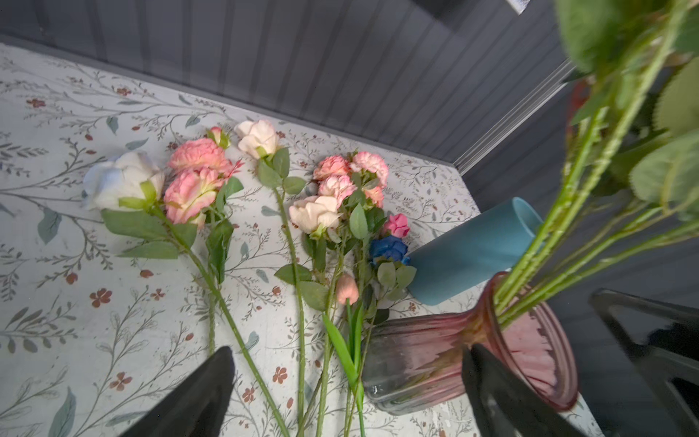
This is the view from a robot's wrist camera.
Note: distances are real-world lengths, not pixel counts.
How much distance lies between pixel (415, 279) and pixel (386, 112), point to point? About 402 mm.
So how far away from us is pixel (203, 35) in this picture? About 403 mm.
camera to pixel (415, 279) distance pls About 421 mm.
how far is it pixel (214, 170) to pixel (203, 35) About 250 mm.
Is it pixel (547, 171) or pixel (376, 359) that's closer to the camera? Pixel (376, 359).
